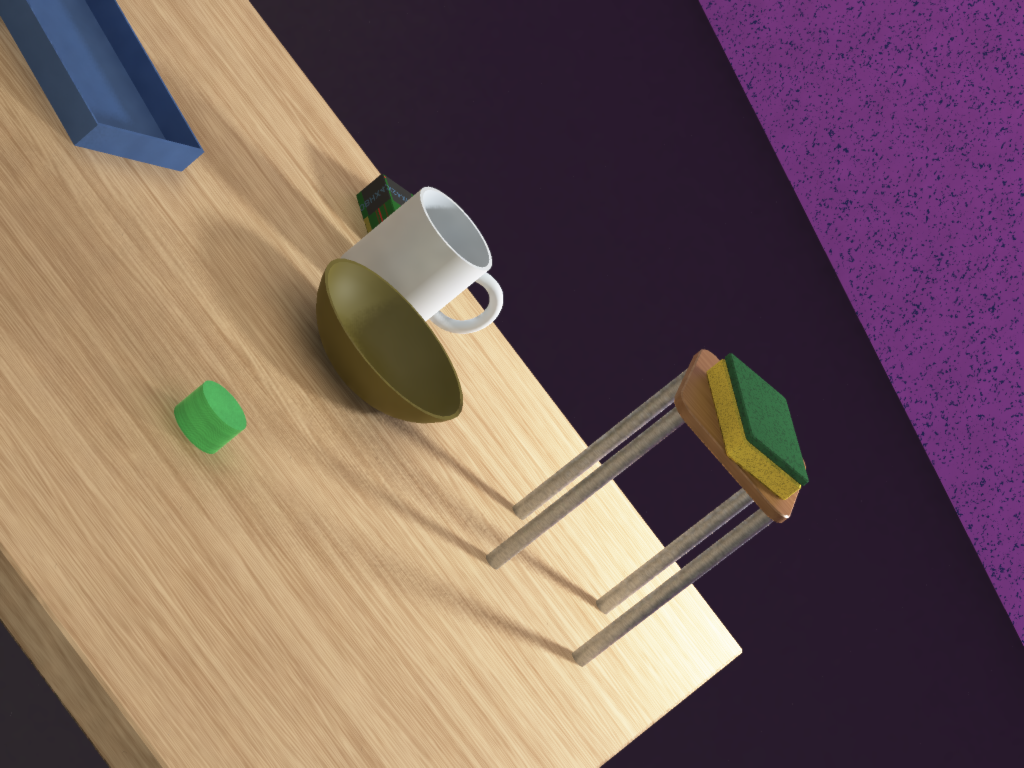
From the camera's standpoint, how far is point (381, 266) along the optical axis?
3001mm

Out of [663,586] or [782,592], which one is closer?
[663,586]

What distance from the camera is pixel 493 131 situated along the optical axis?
5995 millimetres

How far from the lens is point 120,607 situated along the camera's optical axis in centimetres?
243.2

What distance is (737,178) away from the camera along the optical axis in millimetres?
6791

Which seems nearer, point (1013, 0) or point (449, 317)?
point (449, 317)

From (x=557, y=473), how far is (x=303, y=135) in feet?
1.15

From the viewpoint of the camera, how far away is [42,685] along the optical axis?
397.3 centimetres

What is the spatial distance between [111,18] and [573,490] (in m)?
0.47

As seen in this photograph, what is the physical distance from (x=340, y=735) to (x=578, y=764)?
295mm

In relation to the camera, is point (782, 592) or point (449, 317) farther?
point (782, 592)

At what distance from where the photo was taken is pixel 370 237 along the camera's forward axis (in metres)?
3.02

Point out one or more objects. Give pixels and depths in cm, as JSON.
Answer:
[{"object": "mug", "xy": [431, 258], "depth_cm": 298.8}, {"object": "sponge", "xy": [756, 427], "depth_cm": 283.5}]

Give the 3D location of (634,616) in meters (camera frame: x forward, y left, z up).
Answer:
(2.888, -0.085, -0.161)

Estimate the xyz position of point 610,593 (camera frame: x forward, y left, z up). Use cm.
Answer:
(299.8, -7.1, -15.0)

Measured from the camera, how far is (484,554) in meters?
2.90

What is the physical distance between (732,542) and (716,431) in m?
0.08

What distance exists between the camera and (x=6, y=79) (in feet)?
9.10
